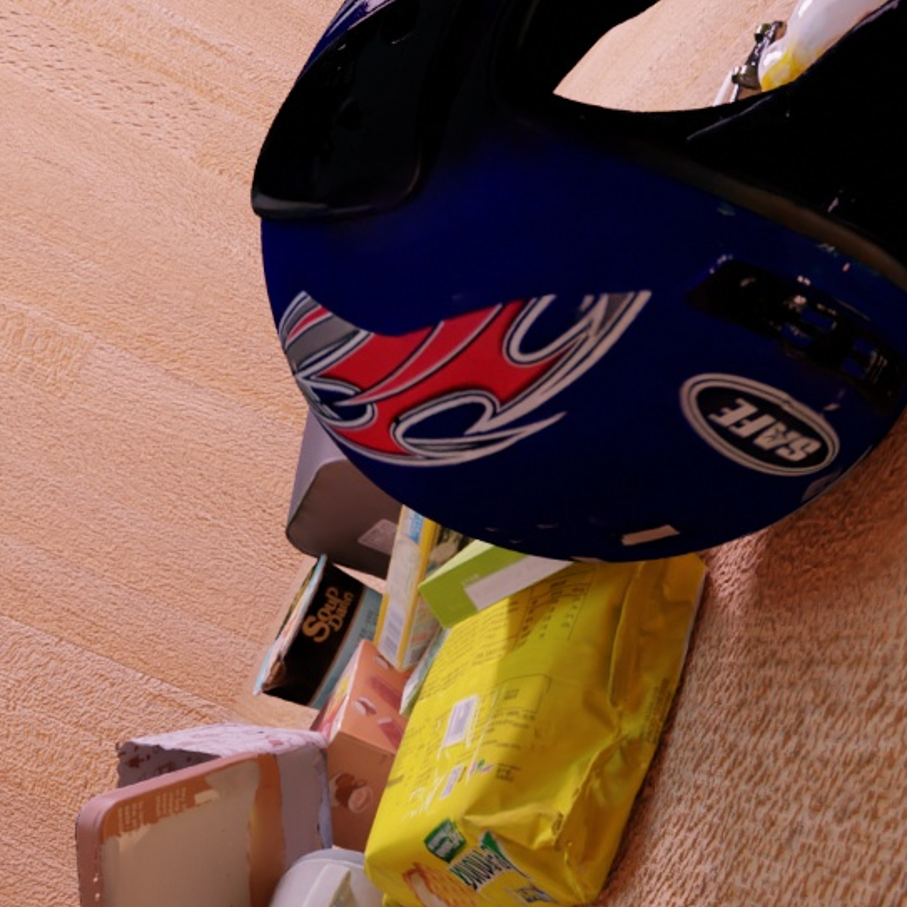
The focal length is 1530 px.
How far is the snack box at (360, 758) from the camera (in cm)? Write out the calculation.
Edge pixels: (390, 664), (330, 842)
Physical size ~ 12.4 cm
Size in the image = sqrt((390 - 330)**2 + (842 - 664)**2) = 188 px
Distance from the camera = focal length * physical size / size in the image = 1530 * 12.4 / 188 = 100.9 cm
